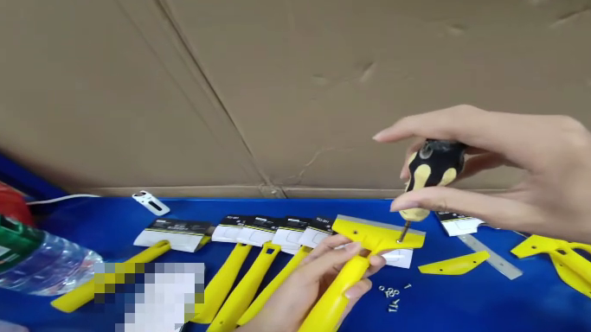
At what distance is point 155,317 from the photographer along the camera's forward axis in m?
0.391

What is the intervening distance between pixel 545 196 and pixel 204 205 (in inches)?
21.94

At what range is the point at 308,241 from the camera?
37.1cm

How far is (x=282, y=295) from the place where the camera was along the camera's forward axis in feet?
0.776

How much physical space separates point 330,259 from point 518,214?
0.172 m

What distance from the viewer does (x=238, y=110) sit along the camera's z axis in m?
0.384

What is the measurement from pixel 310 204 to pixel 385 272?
0.229m

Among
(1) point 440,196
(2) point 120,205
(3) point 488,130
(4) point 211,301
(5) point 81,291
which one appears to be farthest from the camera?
(2) point 120,205

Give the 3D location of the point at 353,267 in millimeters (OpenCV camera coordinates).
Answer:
(54, 129, 243)

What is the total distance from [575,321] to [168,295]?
0.518 metres

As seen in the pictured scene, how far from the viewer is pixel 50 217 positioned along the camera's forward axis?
648mm

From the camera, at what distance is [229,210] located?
1.808 ft

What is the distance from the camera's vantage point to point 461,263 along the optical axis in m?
0.298

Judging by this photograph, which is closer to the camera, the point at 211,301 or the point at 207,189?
the point at 211,301

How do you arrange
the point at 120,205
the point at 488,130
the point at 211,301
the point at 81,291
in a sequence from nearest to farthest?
1. the point at 488,130
2. the point at 211,301
3. the point at 81,291
4. the point at 120,205

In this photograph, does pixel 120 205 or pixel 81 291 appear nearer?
pixel 81 291

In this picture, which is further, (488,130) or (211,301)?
(211,301)

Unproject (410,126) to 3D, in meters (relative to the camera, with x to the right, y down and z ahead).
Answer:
(0.058, -0.027, 0.138)

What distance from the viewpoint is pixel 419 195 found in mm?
148

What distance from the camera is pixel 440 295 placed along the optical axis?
26.8cm

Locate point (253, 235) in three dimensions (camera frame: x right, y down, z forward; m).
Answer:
(-0.064, 0.139, 0.419)

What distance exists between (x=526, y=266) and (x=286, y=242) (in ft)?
1.077

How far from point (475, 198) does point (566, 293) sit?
0.288 metres
